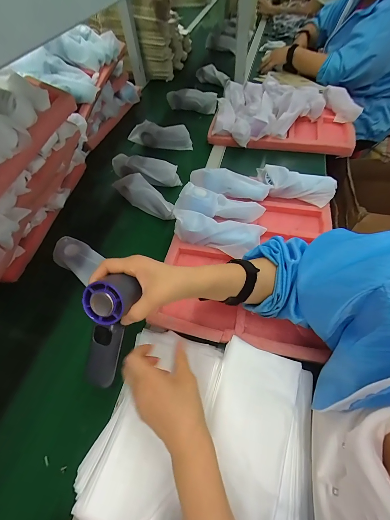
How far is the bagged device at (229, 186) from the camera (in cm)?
59.3
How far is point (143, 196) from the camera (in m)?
0.60
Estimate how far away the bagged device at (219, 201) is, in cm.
54.9
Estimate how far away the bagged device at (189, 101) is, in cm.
91.9
